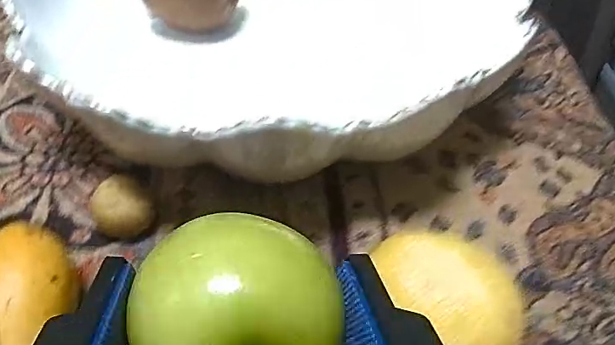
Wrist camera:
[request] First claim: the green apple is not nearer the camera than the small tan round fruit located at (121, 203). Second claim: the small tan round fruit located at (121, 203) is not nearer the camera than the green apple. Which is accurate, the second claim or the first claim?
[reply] The second claim.
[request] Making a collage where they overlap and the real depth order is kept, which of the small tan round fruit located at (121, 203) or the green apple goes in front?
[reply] The green apple.
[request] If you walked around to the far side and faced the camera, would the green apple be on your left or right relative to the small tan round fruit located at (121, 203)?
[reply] Left.
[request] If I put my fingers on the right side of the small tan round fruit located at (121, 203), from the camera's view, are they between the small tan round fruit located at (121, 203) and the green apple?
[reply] Yes.
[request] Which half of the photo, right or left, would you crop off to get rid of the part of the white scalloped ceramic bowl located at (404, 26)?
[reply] Right.
